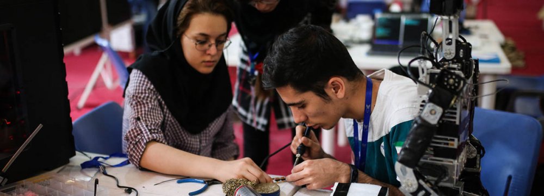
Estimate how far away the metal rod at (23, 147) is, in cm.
156.4
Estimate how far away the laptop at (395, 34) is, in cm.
304.5
